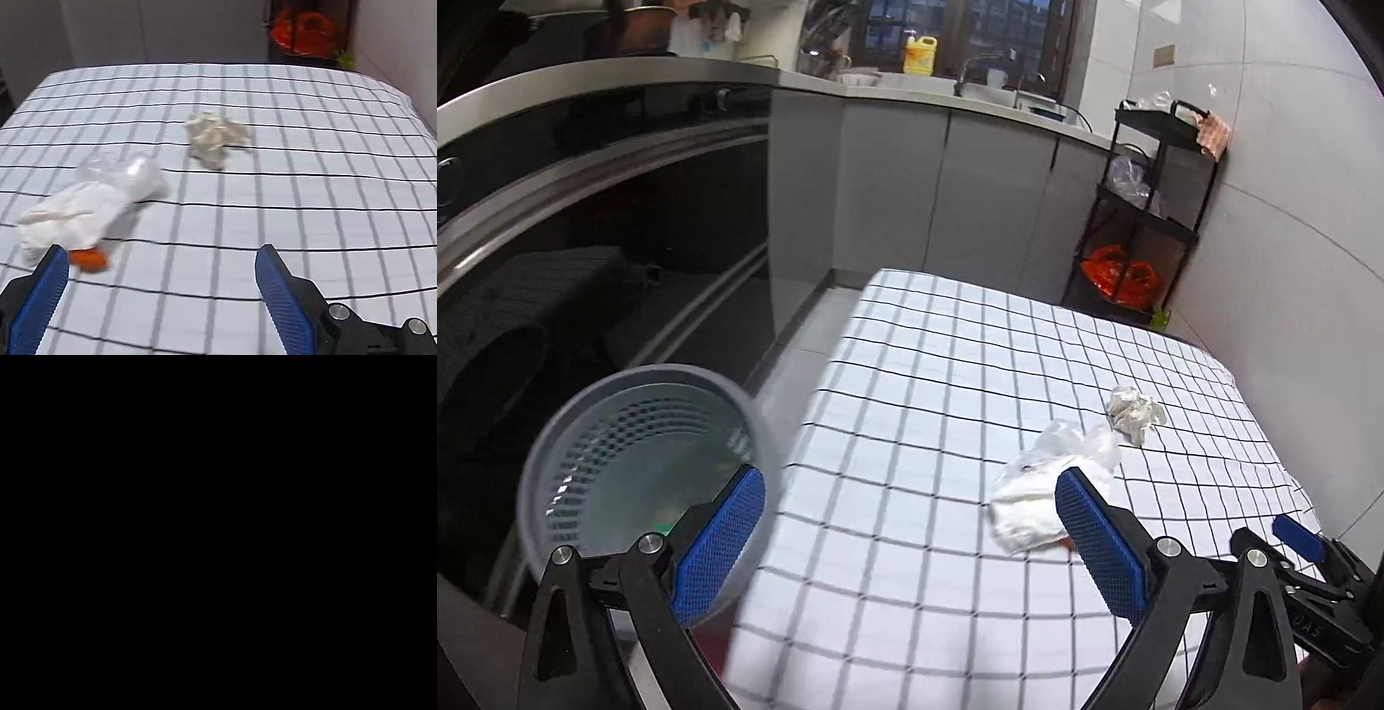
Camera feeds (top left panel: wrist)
I want to know how far the checked tabletop seen at (x=305, y=217) is from the camera. Report lengths in cm. Number only.
27.8
How far is the crumpled wad seen at (x=216, y=138) from me, looking through this camera (cm)? Number only.
31.1
Tell me the distance from the viewpoint to pixel (x=29, y=330). Report lengths in cm. Number only.
6.3
Please tell me the depth of pixel (x=374, y=236) as seen from the camera. Report lengths in cm. Number only.
26.1
Is pixel (x=110, y=288) at a shallower depth than pixel (x=98, y=149)? Yes or no?
Yes.
Looking at this photo, what's the depth of pixel (x=42, y=289) (cm)? Number only.
7.7
What's the distance from my viewpoint to pixel (x=386, y=28) (cm)? Number only.
58.9
